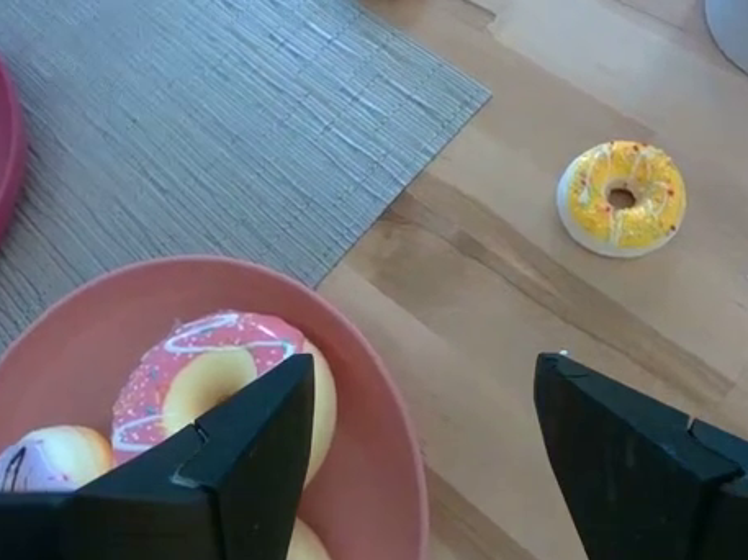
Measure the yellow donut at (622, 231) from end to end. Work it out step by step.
Actual size ~ 4.8 cm
Edges: (557, 198), (684, 198)
Apparent size = 684 - 557 = 127 px
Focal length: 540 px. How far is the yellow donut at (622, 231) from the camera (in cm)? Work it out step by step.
Depth = focal length * actual size / apparent size = 540 * 4.8 / 127 = 20.4 cm
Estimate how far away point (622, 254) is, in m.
0.212
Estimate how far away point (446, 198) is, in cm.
24.2
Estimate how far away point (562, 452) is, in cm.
9.5
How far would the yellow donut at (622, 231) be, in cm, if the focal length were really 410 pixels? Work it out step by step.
Depth = focal length * actual size / apparent size = 410 * 4.8 / 127 = 15.5 cm
